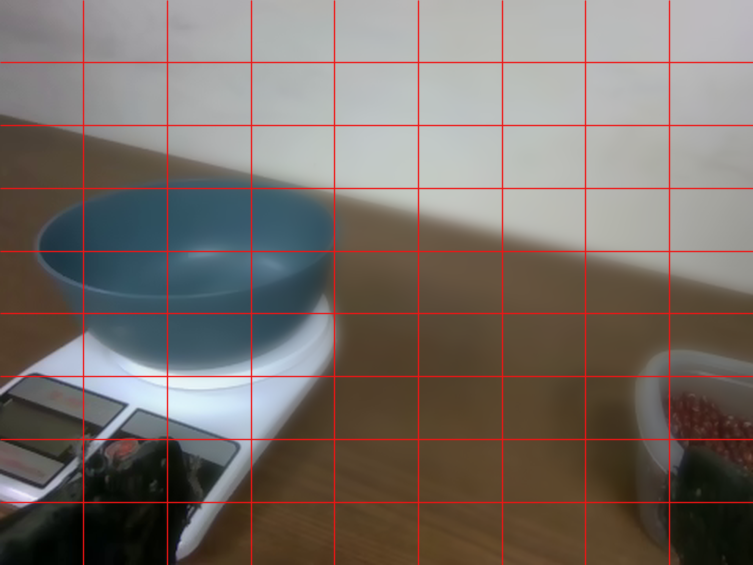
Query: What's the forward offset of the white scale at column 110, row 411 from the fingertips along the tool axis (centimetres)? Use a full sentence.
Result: Looking down the gripper's axis, the fingertips are behind the white scale at column 110, row 411 by 15.4 cm.
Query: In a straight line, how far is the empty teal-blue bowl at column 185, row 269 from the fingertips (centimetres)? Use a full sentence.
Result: Measured from the fingertips, the empty teal-blue bowl at column 185, row 269 is 34.2 cm away.
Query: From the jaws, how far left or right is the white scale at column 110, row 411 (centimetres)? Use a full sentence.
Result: The left-right offset of the white scale at column 110, row 411 with respect to the end effector is 18.3 cm left.
